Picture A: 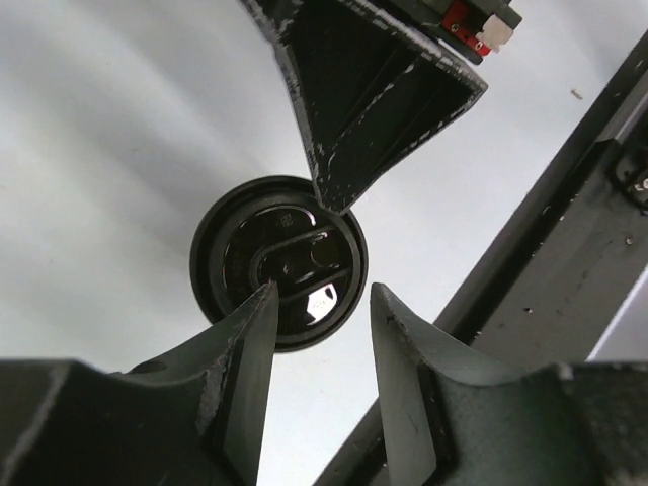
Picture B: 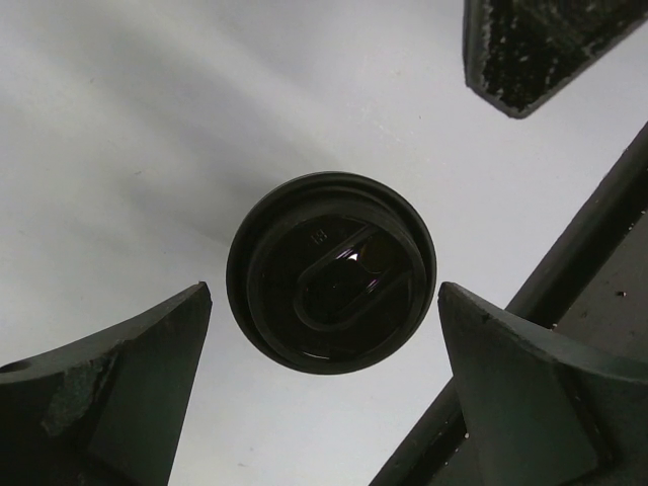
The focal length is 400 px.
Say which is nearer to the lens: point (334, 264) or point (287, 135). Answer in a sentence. Of point (334, 264) and point (287, 135), the camera is closer to point (334, 264).
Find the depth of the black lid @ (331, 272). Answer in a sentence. Judging by eye, the black lid @ (331, 272) is 15.2 centimetres from the camera.
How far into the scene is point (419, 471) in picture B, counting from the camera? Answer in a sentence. From the lens, point (419, 471) in picture B is about 31.7 centimetres away.
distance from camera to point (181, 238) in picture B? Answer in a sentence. Point (181, 238) in picture B appears at a camera distance of 24.6 centimetres.
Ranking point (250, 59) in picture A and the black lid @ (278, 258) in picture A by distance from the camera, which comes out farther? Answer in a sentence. Ranking point (250, 59) in picture A and the black lid @ (278, 258) in picture A by depth, the farther comes out as point (250, 59) in picture A.
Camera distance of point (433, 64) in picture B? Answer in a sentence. In camera coordinates, point (433, 64) in picture B has a depth of 24.1 centimetres.
